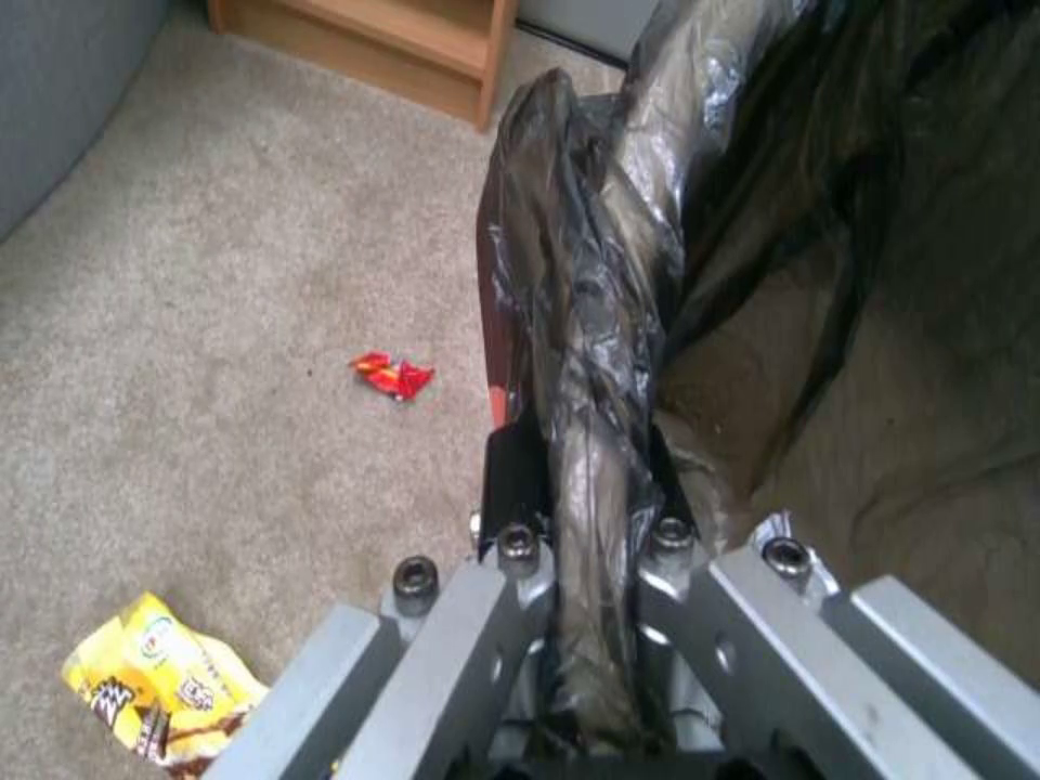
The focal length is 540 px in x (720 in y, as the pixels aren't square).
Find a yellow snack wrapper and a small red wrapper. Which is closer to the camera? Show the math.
Yellow snack wrapper: at (163, 683), depth ≈ 33.7 cm
Small red wrapper: at (392, 374), depth ≈ 51.7 cm
Depths: 33.7 < 51.7
Closer to the camera: yellow snack wrapper
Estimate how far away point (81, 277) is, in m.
0.475
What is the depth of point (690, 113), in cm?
13.0
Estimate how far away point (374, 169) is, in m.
0.675
